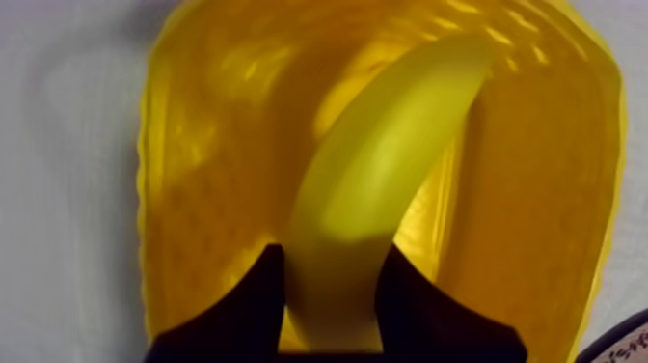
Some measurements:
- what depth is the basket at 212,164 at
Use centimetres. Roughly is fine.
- Roughly 17 centimetres.
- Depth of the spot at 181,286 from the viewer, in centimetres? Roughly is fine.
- Roughly 16 centimetres.
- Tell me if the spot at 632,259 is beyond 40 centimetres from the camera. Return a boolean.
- False
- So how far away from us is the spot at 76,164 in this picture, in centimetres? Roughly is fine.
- Roughly 25 centimetres.
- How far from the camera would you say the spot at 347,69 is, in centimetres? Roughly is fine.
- Roughly 21 centimetres.
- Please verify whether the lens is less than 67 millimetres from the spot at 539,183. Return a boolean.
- False
